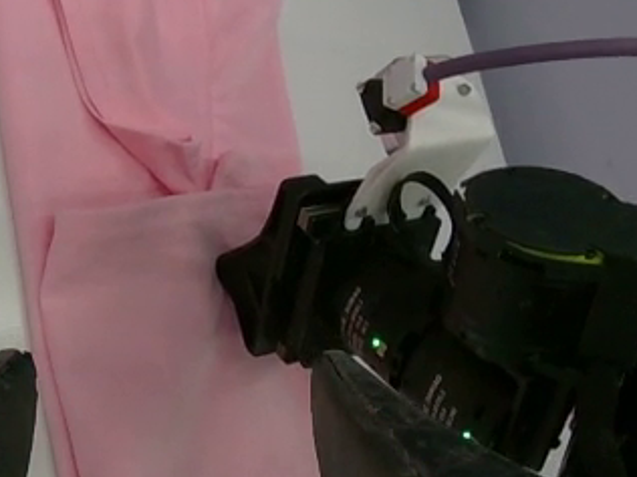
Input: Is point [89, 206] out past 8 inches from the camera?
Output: yep
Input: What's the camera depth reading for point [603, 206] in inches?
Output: 11.5
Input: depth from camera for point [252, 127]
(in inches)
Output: 20.8
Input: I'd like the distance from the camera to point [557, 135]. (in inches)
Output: 33.0
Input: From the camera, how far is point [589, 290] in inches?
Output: 11.1
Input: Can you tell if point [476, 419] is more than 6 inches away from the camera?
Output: yep
